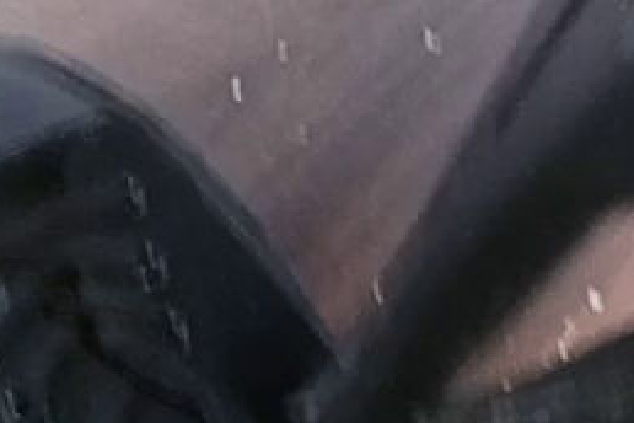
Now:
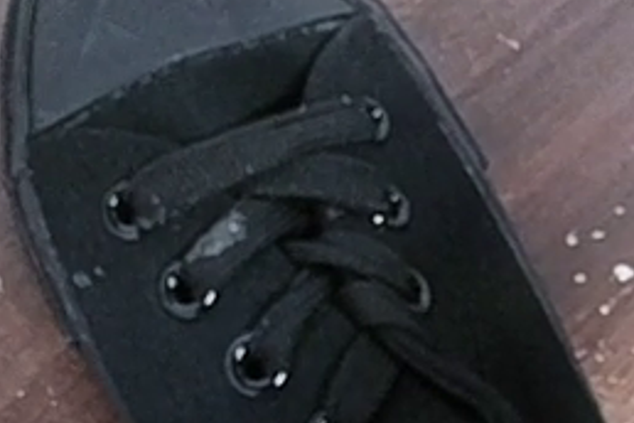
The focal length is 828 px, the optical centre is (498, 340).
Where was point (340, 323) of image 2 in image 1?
[88, 358]
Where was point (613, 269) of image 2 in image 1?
hidden
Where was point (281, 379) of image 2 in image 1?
[46, 415]
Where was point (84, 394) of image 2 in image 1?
out of view
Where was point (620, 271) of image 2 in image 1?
hidden
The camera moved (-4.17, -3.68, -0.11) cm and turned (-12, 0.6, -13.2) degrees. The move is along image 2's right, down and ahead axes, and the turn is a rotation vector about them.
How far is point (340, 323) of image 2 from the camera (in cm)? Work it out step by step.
Match in image 1: (88, 358)
Lens distortion: too large to triangulate
Depth by eye ≈ 12.6 cm
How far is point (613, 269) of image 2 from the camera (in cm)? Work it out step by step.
Match in image 1: hidden, so can't triangulate
Depth by eye ≈ 20.2 cm
